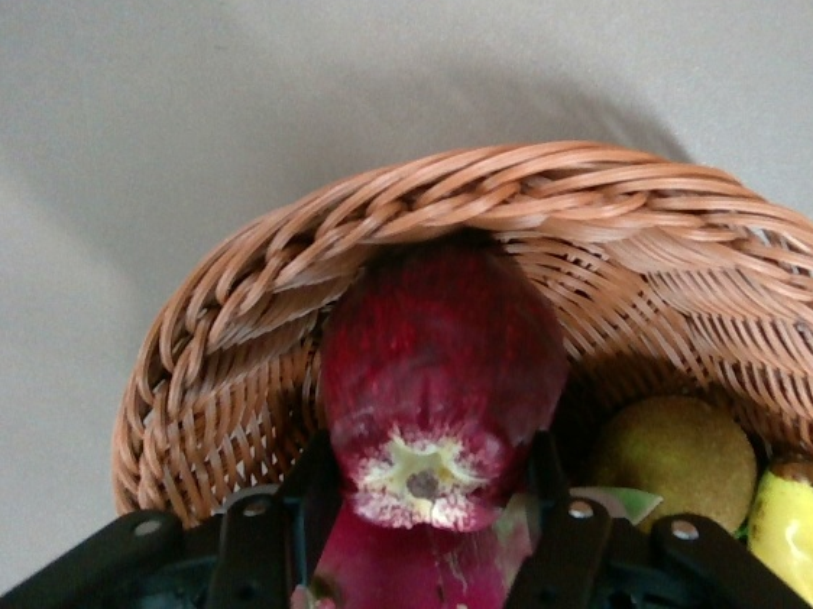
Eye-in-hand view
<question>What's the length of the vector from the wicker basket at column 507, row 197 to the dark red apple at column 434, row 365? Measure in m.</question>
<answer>0.041 m</answer>
